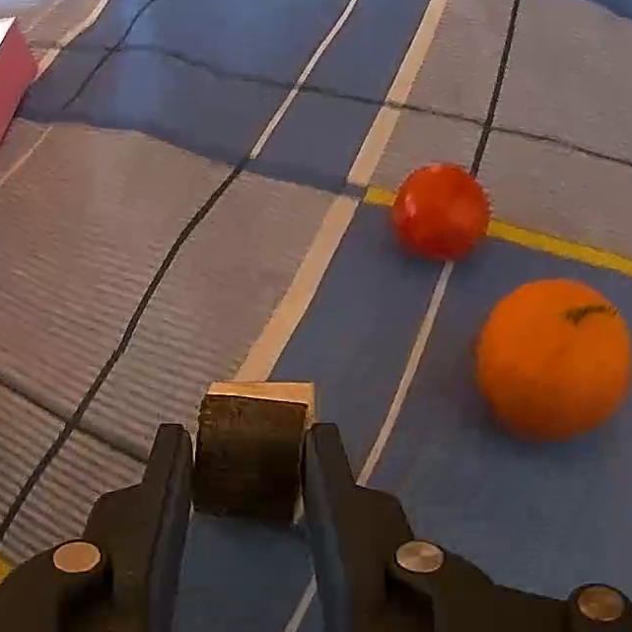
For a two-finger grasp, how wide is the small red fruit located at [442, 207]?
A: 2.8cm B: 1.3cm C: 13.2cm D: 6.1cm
A

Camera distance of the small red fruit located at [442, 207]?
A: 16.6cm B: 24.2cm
A

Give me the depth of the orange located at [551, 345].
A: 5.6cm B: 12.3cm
B

